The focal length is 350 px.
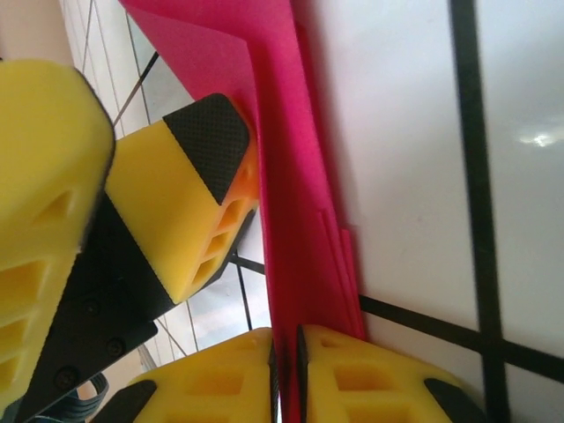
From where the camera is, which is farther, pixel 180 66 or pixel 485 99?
pixel 180 66

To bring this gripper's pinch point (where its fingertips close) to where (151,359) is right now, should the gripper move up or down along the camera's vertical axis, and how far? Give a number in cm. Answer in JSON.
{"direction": "down", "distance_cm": 17.8}

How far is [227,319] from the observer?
0.168m

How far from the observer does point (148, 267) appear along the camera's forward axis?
0.111 metres

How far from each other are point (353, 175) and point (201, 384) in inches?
2.12

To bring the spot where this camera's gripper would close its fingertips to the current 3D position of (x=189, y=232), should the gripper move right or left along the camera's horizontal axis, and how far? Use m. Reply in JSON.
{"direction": "left", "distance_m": 0.028}

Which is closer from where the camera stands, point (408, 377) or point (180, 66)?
point (408, 377)

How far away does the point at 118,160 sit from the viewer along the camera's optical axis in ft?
0.339

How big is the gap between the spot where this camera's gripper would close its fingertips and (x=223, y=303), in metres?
0.083

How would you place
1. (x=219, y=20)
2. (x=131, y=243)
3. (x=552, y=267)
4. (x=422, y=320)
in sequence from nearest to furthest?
(x=552, y=267), (x=422, y=320), (x=219, y=20), (x=131, y=243)

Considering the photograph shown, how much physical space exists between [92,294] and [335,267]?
8.0 cm

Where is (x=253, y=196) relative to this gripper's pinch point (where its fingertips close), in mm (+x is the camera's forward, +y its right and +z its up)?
(11, -11, 40)

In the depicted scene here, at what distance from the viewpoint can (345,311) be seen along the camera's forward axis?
0.083m

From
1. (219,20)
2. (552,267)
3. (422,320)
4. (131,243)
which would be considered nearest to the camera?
(552,267)

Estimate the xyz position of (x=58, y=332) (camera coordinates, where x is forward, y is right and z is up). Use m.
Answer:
(0.099, -0.064, -0.034)

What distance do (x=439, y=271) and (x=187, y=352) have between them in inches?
9.93

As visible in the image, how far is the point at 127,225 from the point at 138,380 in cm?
5.6

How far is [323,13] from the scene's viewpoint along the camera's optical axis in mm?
73

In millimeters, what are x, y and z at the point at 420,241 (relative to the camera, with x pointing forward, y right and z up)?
(64, 26, -5)

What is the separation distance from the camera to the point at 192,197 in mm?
95

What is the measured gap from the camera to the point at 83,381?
0.097m

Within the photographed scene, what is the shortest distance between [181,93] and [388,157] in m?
0.118

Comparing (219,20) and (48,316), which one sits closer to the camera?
(48,316)

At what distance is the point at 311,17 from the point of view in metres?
0.076

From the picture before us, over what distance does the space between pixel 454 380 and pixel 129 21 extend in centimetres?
23.8

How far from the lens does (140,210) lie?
105 mm

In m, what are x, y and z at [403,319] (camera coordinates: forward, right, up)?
(0.072, 0.025, -0.022)
